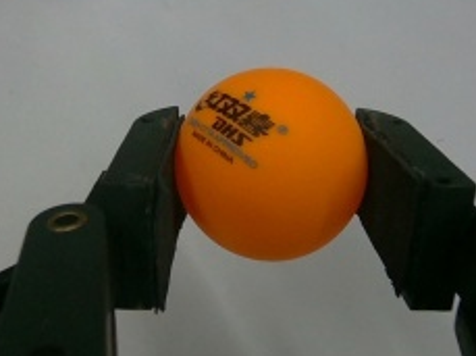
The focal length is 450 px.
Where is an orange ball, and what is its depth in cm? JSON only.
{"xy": [271, 165], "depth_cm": 6.6}
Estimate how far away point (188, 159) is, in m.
0.072
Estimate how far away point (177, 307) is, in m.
0.154
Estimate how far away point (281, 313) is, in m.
0.156
